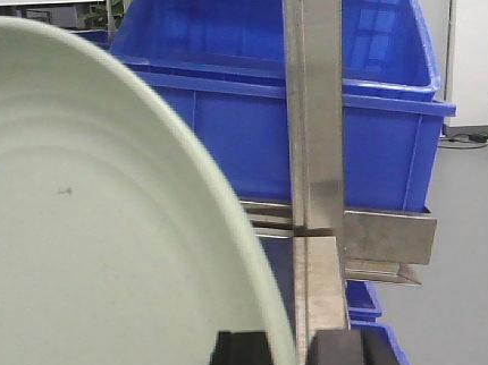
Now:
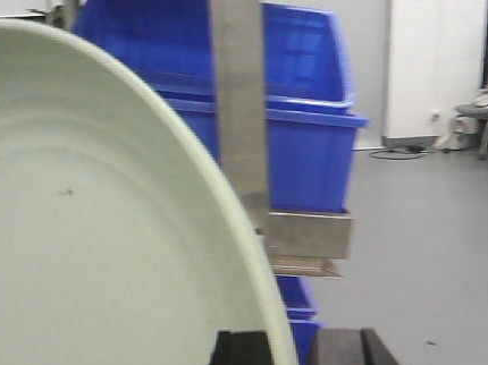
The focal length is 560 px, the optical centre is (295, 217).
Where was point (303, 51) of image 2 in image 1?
[376, 31]
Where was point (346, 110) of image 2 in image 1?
[432, 96]
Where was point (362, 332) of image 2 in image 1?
on the gripper
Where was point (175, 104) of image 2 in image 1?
[235, 88]
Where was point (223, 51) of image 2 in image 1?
[297, 27]
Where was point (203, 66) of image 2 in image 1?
[267, 48]
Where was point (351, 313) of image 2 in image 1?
[411, 312]
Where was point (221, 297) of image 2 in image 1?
moved
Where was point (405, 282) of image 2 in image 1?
[470, 281]
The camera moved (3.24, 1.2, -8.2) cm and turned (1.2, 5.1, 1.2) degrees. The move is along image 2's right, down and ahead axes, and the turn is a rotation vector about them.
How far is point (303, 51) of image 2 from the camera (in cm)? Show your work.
Same point in image 1: (376, 31)
Lens distortion: small
With the camera's turn undone = (376, 31) rotated by (-1.2, -5.1, -1.2) degrees = (322, 44)
Shift in x = 322 - 303 = 19 px
Pixels from centre = 322 - 295 = 27 px
Depth = (focal length * move right - pixels from centre * move ahead) / shift = (560 * 3.24 - 27 * (-8.2)) / 19 = (1814.4 - (-221.4)) / 19 = 2035.8 / 19 = 107.1 cm
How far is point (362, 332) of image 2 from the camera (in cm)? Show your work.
Same point in image 1: it moves with the camera, so can't triangulate
Estimated depth: about 10.8 cm
